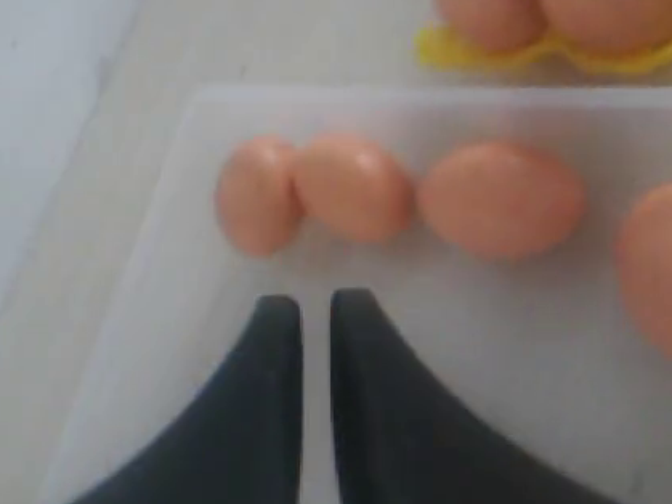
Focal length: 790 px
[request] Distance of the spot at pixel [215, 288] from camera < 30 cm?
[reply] No
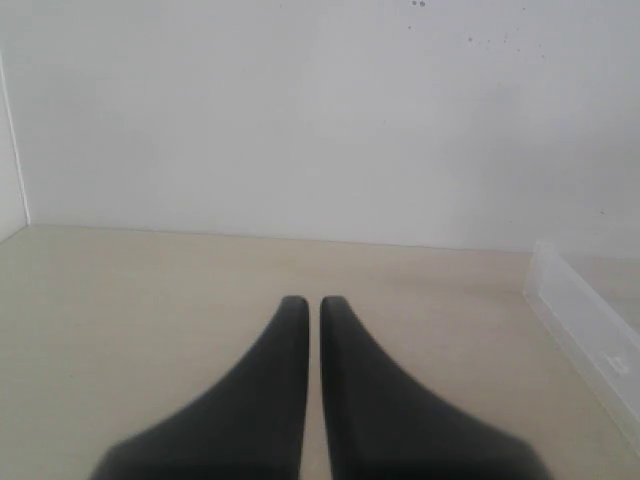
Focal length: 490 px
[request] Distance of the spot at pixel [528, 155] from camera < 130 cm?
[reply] Yes
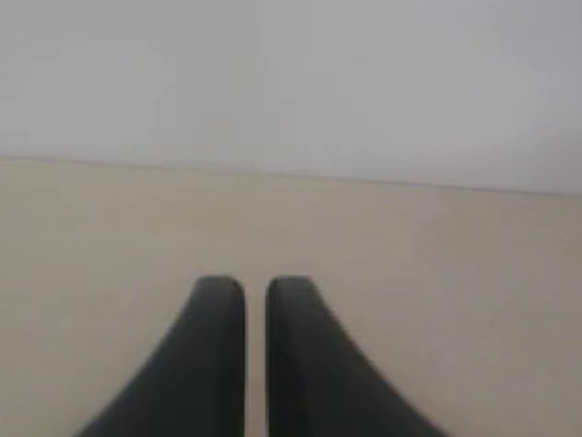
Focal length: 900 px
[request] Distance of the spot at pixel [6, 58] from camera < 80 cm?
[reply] Yes
